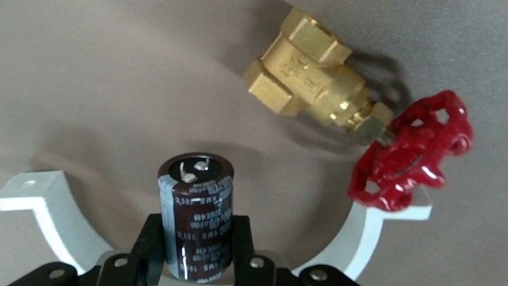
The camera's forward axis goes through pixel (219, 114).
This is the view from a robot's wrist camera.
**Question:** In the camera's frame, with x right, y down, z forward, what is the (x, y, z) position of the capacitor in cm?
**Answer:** (-0.9, 3.7, 13.4)

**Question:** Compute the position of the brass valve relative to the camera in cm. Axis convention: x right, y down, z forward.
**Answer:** (3.3, -1.3, 12.7)

